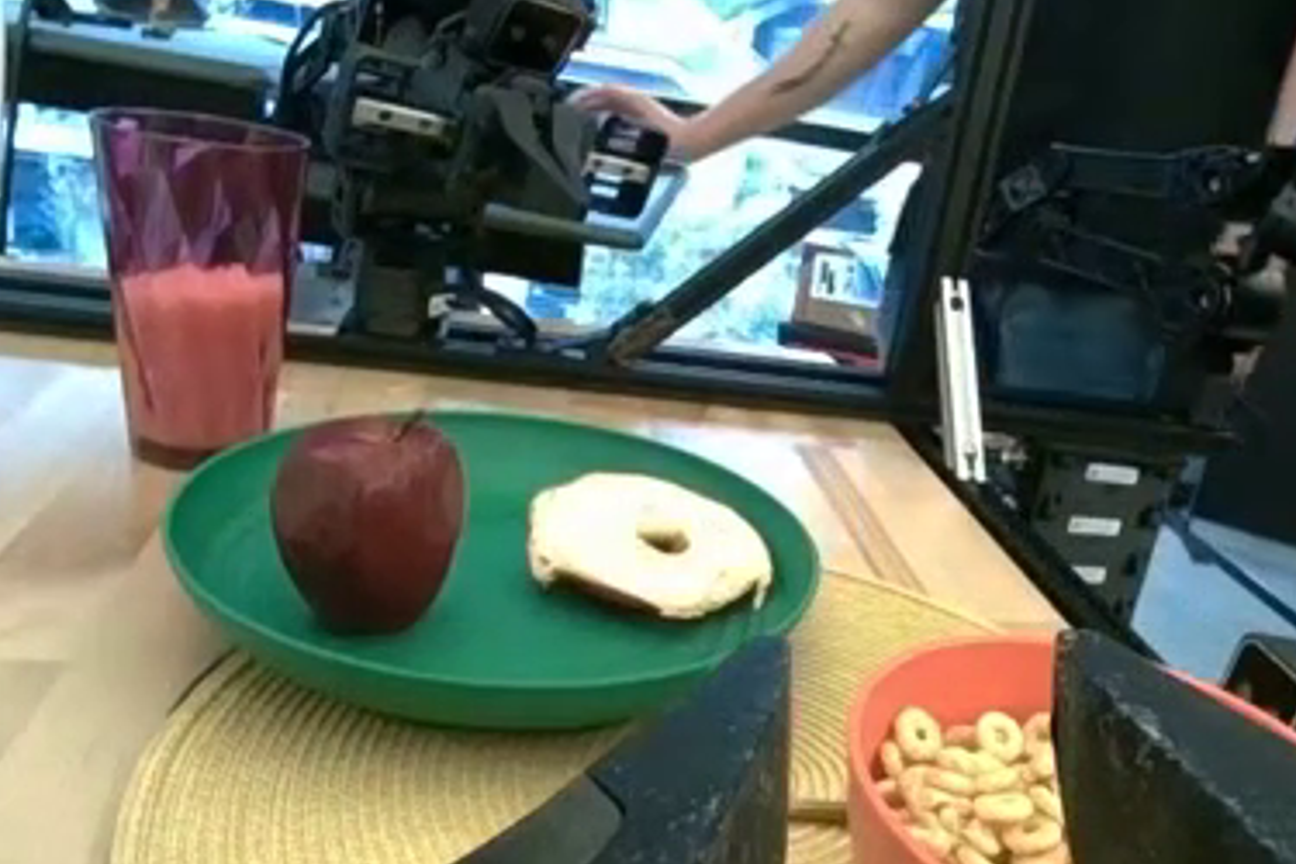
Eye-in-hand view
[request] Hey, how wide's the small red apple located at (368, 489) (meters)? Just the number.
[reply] 0.061
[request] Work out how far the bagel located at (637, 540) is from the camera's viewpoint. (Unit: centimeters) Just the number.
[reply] 47.4
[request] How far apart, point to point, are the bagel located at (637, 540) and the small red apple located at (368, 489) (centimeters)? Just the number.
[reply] 12.7
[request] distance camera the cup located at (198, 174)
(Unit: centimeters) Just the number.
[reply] 48.6
